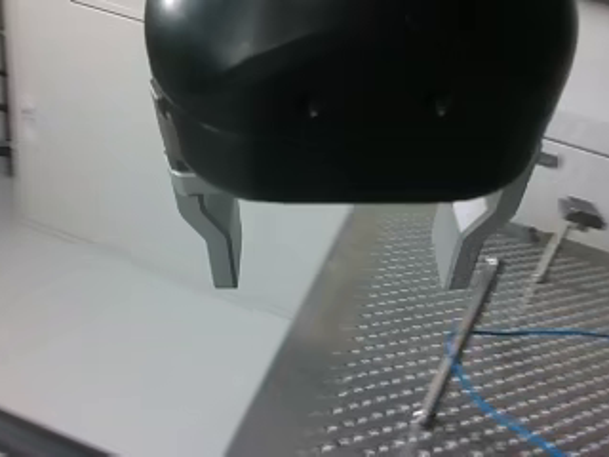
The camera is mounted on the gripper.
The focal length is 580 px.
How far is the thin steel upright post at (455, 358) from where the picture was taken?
The thin steel upright post at (455, 358) sits about 42.9 cm away.

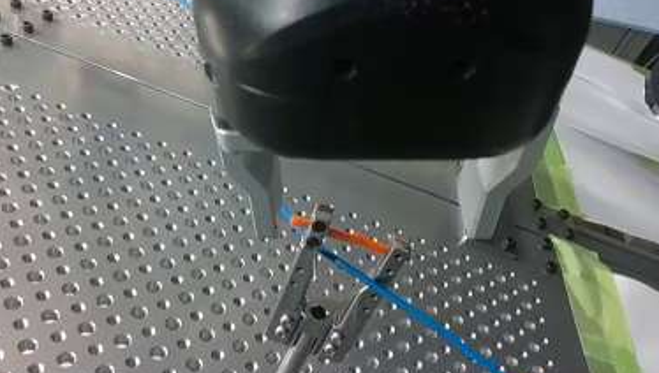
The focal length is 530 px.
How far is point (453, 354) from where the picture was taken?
Point (453, 354) sits about 35.4 cm away.

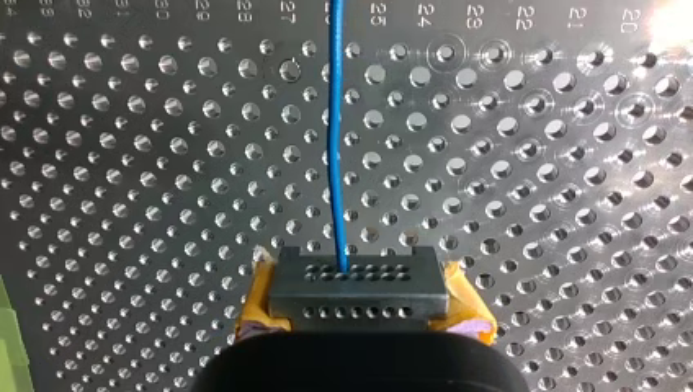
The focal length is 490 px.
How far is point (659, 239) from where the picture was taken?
Point (659, 239) sits about 22.6 cm away.

